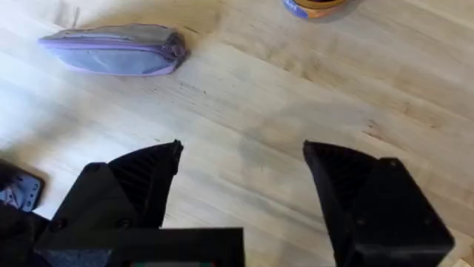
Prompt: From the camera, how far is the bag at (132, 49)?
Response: 41.1 cm

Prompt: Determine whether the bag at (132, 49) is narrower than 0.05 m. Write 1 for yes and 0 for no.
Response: 0

